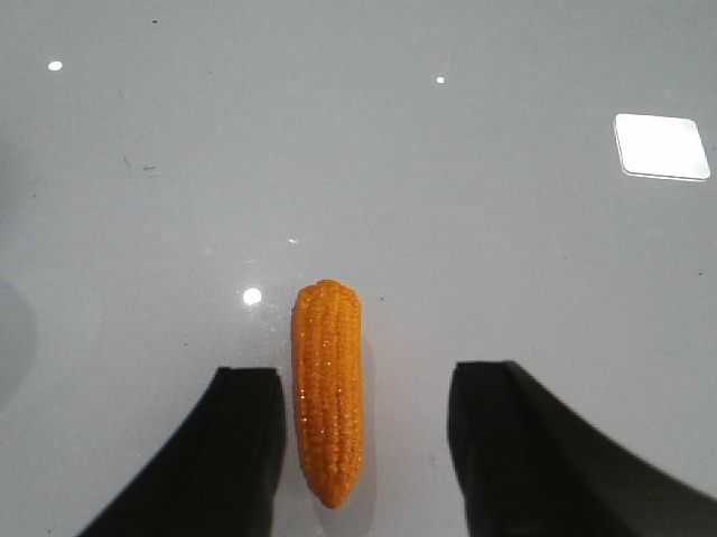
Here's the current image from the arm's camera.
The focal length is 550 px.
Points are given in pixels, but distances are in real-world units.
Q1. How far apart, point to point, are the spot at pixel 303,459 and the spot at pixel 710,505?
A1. 26.7 cm

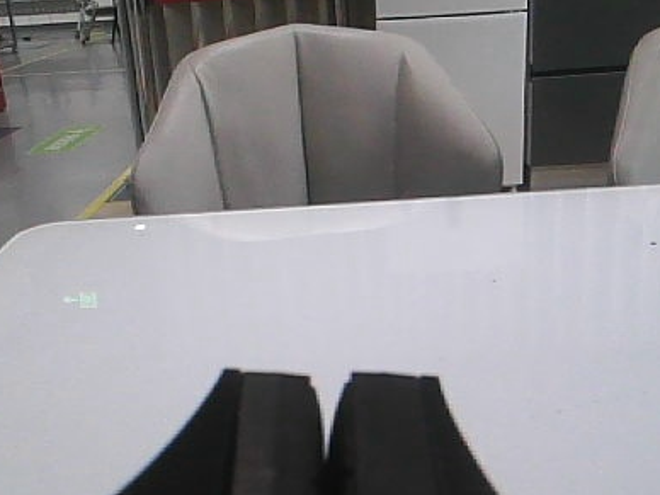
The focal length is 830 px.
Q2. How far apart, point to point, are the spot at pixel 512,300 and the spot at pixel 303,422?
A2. 55.7 cm

